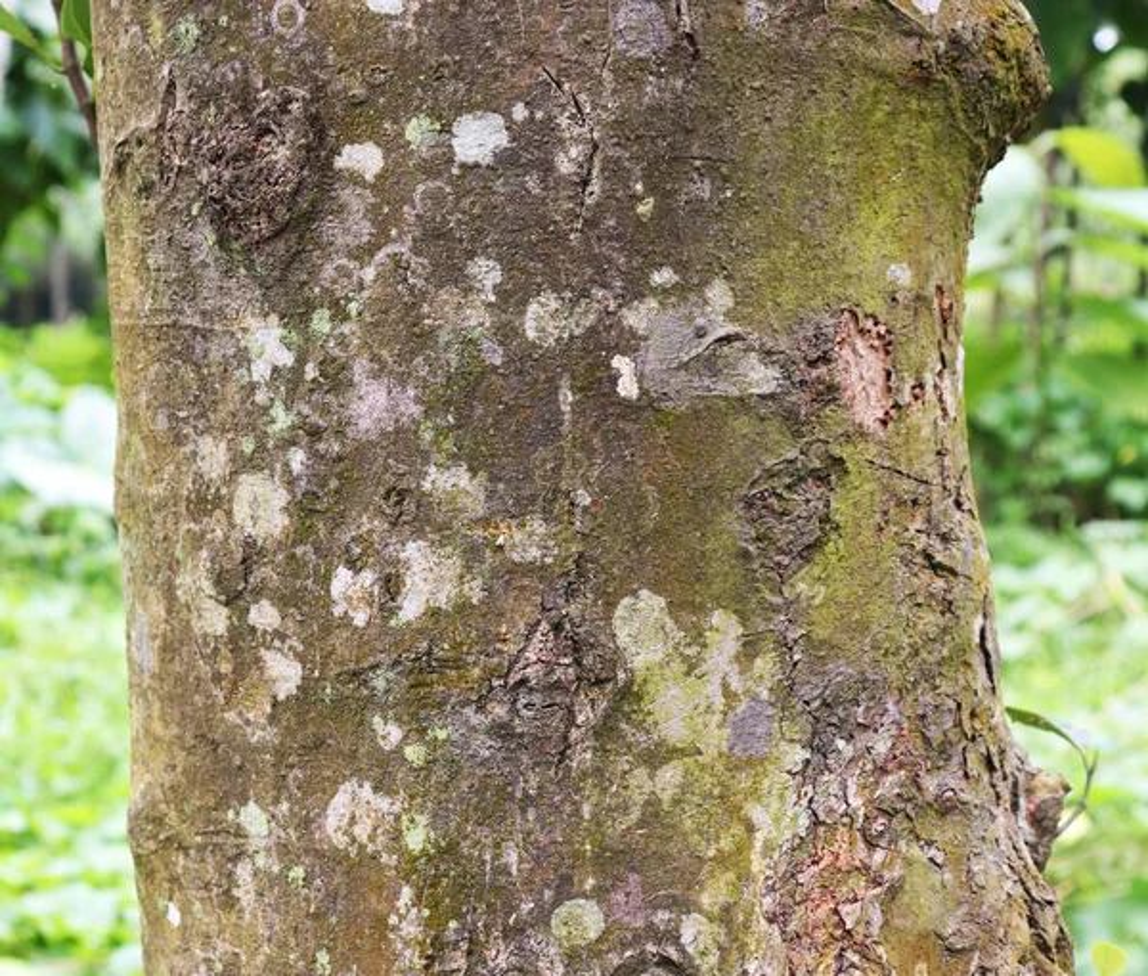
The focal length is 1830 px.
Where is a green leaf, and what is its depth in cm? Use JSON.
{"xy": [1043, 726], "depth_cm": 75.3}
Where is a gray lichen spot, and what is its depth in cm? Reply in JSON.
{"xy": [699, 349], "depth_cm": 57.7}
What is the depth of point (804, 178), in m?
0.586
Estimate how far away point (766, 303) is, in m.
0.583
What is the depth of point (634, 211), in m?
0.571
